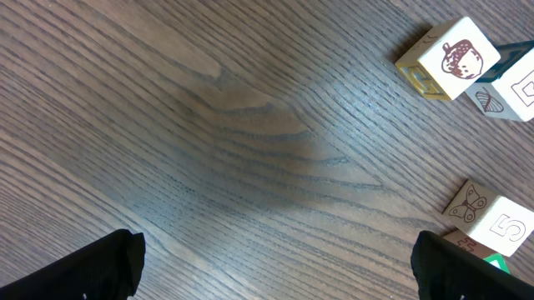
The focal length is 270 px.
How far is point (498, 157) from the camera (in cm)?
18.1
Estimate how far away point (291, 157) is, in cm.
18.4
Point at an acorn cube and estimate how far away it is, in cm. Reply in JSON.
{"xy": [451, 61], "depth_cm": 13.8}
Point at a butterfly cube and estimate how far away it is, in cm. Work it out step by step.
Location: (489, 218)
Endpoints: (477, 242), (501, 196)
Apparent span = sqrt((501 - 477)**2 + (242 - 196)**2) = 52 px
Physical span ~ 3.1 cm
Distance = focal length * physical span / apparent span = 270 * 3.1 / 52 = 16.1 cm
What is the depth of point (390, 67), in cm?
16.9
